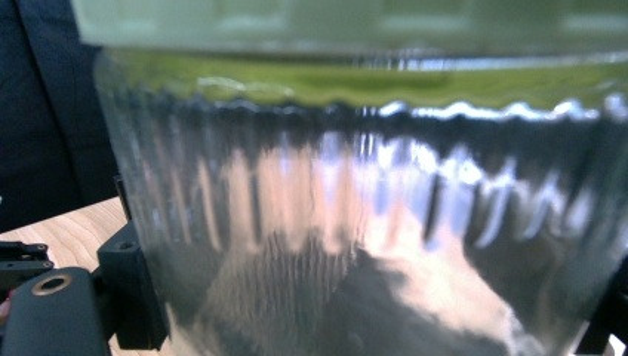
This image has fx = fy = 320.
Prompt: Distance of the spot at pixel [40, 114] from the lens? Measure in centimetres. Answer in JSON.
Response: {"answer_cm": 95.9}

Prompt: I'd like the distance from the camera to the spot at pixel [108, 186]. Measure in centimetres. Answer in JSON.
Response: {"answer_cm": 115.6}

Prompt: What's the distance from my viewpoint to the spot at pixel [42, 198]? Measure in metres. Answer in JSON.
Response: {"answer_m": 1.016}

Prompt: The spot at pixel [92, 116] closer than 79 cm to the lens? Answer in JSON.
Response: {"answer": false}

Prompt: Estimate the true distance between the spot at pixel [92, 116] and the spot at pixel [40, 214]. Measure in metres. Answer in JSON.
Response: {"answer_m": 0.351}

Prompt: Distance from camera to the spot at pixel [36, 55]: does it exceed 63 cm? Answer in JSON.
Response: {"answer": true}

